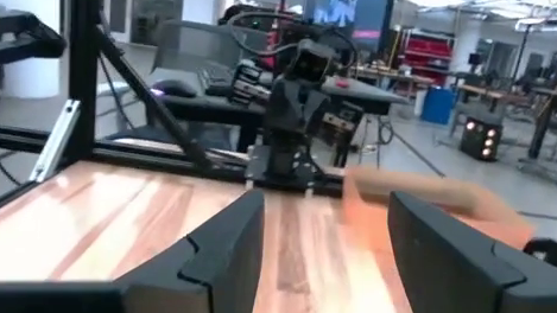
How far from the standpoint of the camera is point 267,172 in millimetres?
721

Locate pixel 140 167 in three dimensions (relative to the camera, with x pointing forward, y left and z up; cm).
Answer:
(71.4, 25.1, -2.0)

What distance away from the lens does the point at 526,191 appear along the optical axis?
3800mm

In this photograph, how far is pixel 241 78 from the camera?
20.34 inches

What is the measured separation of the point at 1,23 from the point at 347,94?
86.6 centimetres

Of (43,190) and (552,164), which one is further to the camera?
(552,164)

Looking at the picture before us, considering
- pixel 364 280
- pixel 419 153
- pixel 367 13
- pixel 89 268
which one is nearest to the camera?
pixel 89 268

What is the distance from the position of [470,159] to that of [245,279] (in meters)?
5.145

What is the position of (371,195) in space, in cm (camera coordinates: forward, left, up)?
(70.8, -17.2, -7.1)

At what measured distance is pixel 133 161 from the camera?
0.717 m

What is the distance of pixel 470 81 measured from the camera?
4.974 meters

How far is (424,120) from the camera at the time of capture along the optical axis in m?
5.358

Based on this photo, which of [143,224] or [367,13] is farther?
[367,13]

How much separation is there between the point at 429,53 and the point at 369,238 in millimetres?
5011

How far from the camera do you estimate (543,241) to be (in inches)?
22.04

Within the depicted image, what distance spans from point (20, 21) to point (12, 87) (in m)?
3.519

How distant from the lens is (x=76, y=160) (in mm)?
699

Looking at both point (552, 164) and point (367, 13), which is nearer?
point (367, 13)

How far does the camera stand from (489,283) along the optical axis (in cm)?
6.0

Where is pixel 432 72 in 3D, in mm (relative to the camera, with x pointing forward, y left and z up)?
(5034, -2071, 1122)

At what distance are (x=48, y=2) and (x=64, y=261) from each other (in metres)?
3.710

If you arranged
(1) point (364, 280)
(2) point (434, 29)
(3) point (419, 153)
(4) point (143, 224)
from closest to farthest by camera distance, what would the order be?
(1) point (364, 280) → (4) point (143, 224) → (3) point (419, 153) → (2) point (434, 29)

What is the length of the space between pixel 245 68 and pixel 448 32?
17.083ft
